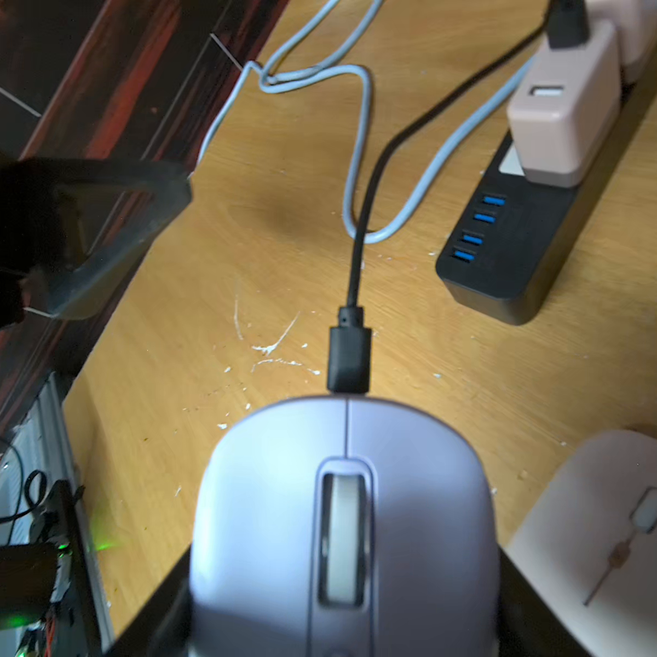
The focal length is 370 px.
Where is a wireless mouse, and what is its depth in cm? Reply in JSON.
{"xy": [343, 522], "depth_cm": 6.4}
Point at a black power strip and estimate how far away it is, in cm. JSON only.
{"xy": [523, 238], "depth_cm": 17.1}
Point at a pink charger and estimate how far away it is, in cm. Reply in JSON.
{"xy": [564, 114], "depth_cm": 14.3}
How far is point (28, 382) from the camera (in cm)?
56.7
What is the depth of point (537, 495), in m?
0.17
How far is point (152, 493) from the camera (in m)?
0.33
